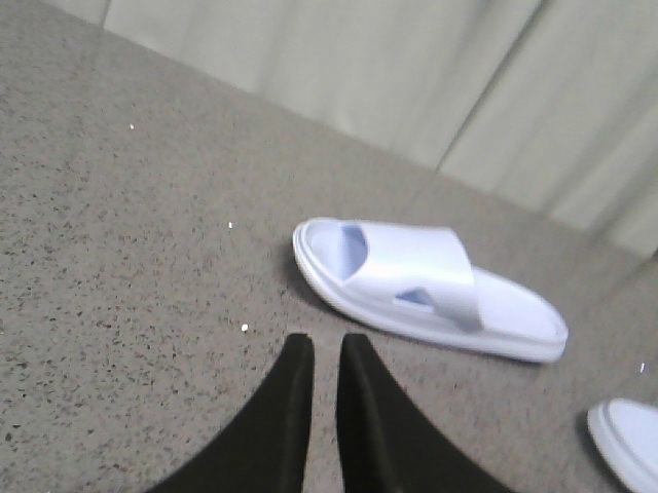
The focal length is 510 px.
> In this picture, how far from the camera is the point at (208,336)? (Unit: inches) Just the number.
11.2
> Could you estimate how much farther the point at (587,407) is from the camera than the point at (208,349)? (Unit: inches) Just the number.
4.5
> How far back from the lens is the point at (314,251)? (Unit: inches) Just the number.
13.5
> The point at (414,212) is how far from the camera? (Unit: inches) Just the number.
21.4
